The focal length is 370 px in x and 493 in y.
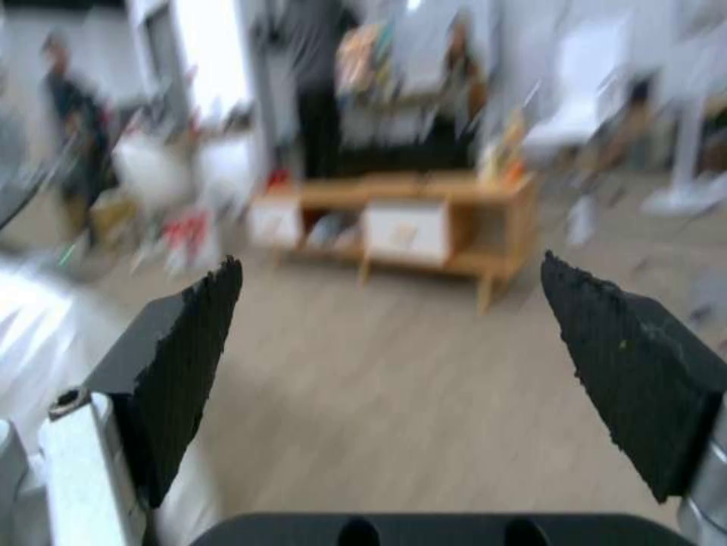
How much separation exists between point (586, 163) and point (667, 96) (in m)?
1.212

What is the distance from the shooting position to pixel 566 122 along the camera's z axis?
9.010 ft

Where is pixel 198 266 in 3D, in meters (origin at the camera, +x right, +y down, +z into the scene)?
(-1.251, -0.034, 2.778)

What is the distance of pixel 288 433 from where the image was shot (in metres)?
1.170

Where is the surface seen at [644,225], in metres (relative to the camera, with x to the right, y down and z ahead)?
(1.687, -0.211, 2.219)

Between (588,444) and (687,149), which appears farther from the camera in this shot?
(687,149)

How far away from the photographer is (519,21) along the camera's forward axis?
14.574 ft

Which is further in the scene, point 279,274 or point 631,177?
point 631,177

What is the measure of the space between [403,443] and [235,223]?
341.5 cm

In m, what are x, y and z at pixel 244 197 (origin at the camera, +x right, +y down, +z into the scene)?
(-1.398, -0.655, 4.308)

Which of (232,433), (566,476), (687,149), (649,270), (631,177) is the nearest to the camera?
(566,476)

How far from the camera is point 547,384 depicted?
3.891ft

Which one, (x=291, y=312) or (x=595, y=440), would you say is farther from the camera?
(x=291, y=312)

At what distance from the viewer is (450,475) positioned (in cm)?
95.5

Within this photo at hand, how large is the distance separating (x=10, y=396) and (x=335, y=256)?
2.023m

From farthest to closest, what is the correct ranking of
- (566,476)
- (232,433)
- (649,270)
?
1. (649,270)
2. (232,433)
3. (566,476)

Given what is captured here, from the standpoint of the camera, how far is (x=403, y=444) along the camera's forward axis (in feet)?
3.475

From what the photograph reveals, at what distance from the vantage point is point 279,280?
234.0 cm

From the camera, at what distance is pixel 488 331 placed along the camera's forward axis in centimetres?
149.6

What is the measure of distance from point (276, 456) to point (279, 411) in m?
0.186

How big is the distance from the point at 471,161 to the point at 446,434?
1.092 metres

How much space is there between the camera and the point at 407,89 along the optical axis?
3145mm

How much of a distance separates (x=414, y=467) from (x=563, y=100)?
281.8 centimetres
